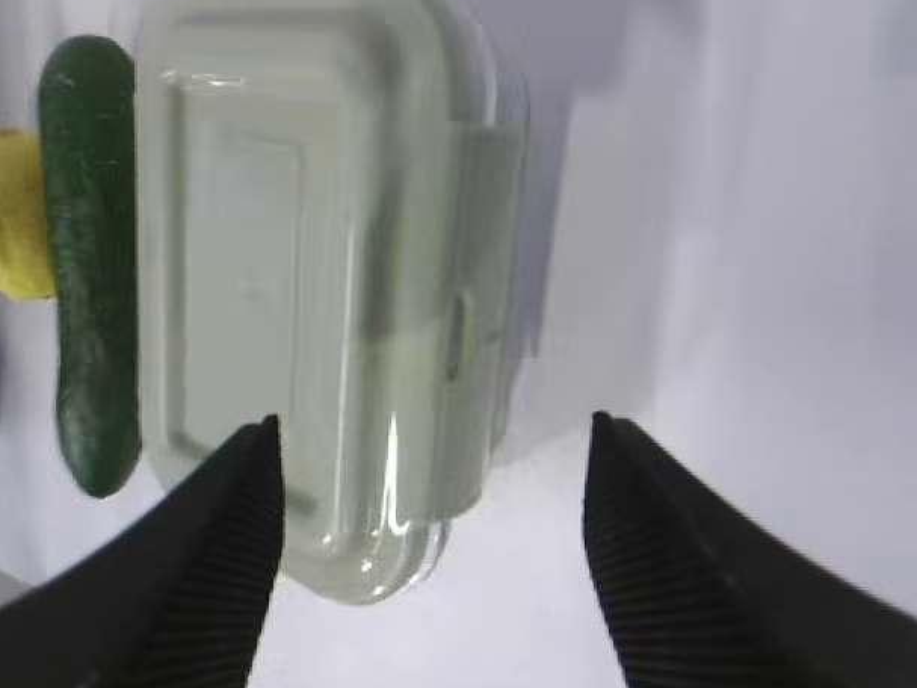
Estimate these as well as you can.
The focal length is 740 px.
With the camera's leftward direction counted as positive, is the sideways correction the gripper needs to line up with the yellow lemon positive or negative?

positive

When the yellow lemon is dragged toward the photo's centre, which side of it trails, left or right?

left

